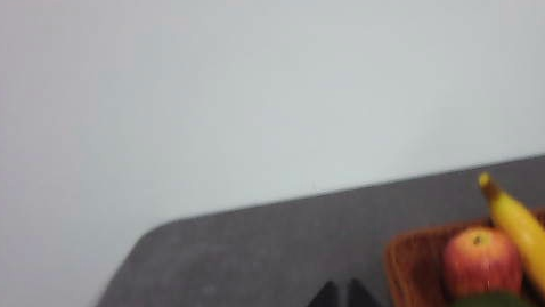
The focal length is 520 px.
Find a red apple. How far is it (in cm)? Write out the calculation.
Location: (480, 257)
Opposite edges: (443, 263), (520, 258)
Apparent span = sqrt((520 - 443)^2 + (263 - 258)^2) = 77 px
Actual span: about 6.3 cm
Distance = focal length * actual span / apparent span = 520 * 6.3 / 77 = 42.5 cm
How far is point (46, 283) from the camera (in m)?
0.785
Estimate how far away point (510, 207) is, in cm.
46.8
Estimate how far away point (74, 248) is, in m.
0.773
